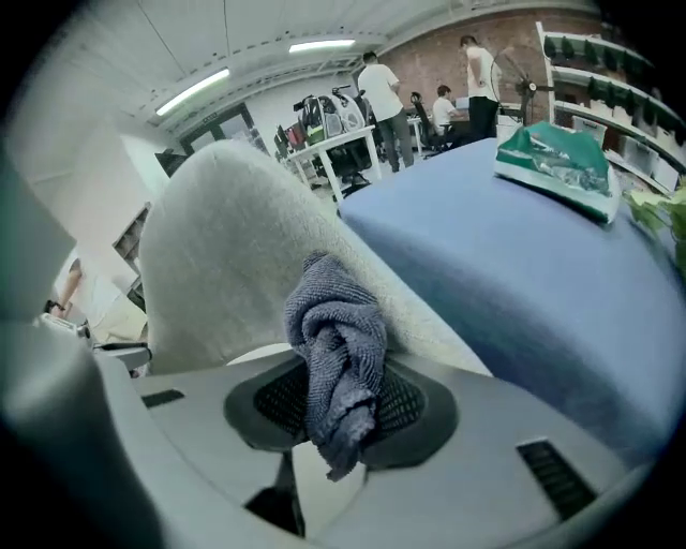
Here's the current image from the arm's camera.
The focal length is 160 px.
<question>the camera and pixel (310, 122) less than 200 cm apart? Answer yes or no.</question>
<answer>yes</answer>
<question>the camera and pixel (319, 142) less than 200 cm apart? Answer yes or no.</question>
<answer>yes</answer>
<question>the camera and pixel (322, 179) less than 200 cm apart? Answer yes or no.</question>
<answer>no</answer>
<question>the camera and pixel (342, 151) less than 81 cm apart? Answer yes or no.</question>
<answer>no</answer>
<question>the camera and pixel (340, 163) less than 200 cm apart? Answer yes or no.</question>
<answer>yes</answer>
